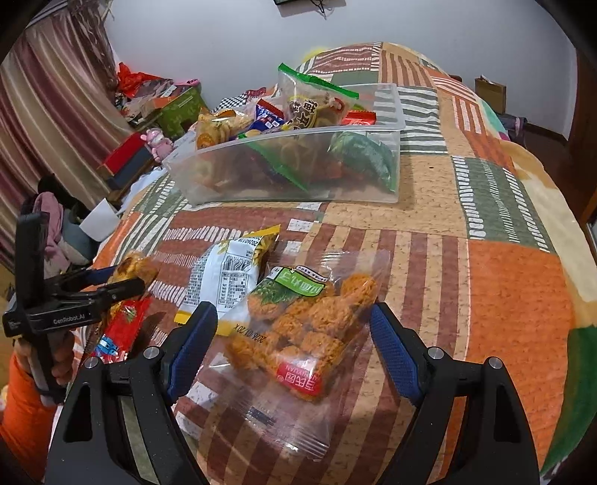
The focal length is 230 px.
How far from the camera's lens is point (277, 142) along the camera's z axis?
16.9 centimetres

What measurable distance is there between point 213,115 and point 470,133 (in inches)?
13.29

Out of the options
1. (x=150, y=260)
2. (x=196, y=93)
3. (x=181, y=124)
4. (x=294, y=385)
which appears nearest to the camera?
(x=294, y=385)

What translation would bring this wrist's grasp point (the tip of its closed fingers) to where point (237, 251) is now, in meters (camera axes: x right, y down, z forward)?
(-0.039, -0.034, 0.030)

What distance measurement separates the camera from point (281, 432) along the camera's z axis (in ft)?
0.283

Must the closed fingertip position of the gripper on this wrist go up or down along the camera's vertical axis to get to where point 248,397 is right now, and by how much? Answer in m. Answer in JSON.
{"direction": "down", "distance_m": 0.043}

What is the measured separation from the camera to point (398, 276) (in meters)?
0.135

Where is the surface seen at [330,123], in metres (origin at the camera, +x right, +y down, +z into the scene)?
(0.034, -0.110, 0.181)

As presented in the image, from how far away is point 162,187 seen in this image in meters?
0.378

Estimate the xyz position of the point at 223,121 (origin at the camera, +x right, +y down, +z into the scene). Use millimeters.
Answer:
(-75, -138, 218)

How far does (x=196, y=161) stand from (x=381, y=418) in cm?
26.0

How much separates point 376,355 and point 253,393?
0.069m

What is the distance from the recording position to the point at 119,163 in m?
0.871

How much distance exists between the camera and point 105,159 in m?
0.840

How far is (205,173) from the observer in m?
0.227

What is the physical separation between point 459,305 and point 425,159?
167 millimetres

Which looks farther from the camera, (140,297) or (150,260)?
(150,260)

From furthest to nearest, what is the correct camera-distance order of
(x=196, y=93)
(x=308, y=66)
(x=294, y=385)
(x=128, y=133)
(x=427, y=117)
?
(x=196, y=93)
(x=128, y=133)
(x=308, y=66)
(x=427, y=117)
(x=294, y=385)

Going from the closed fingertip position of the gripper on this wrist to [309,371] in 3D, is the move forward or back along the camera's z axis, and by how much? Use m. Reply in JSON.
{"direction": "back", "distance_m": 0.041}

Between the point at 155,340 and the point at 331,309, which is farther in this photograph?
the point at 155,340

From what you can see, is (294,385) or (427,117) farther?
(427,117)

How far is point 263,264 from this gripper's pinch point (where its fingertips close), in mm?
47

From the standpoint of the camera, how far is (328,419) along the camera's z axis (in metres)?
0.088

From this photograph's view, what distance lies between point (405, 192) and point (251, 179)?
0.475 ft

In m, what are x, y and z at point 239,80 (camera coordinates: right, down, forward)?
(-0.396, -1.260, 1.373)

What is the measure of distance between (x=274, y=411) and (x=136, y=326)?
125 millimetres

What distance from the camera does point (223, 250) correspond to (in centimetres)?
16.2
